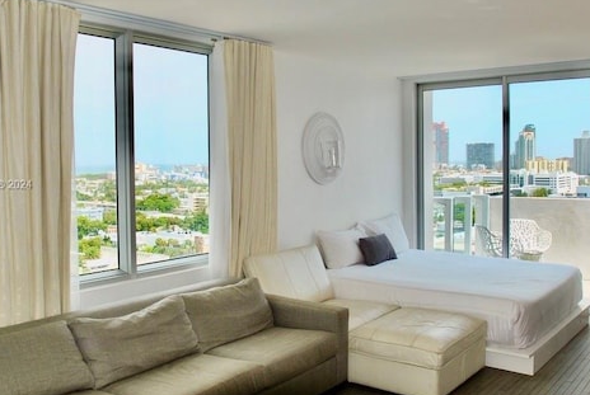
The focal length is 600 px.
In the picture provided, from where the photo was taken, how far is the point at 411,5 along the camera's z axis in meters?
3.66

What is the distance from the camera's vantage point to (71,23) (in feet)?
11.2

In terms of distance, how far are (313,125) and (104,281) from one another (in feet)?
8.32

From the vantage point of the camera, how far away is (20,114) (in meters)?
3.18

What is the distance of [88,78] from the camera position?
12.5 feet

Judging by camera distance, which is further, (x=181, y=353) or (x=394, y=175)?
(x=394, y=175)

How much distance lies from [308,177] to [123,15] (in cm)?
237

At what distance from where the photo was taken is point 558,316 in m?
4.94

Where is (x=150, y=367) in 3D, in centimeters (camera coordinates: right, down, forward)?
(-78, 92, 322)

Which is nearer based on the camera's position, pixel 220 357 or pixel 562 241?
pixel 220 357

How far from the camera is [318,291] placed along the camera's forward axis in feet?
16.1

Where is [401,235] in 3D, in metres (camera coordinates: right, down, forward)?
(1.15, 0.41, 6.53)

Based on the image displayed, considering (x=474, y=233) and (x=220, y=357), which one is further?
(x=474, y=233)

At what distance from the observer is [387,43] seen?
4.90 meters

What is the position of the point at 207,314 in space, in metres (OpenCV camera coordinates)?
(-0.54, 0.72, 3.69)

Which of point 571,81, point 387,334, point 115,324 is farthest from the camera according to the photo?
point 571,81

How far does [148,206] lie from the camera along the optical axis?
4215 mm

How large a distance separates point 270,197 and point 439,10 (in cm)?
193

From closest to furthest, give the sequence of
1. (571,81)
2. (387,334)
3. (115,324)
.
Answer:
(115,324), (387,334), (571,81)

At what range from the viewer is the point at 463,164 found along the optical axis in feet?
22.8

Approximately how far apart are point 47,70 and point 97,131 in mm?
664

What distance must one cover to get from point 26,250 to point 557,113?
5.31 meters

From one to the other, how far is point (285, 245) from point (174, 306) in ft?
6.13
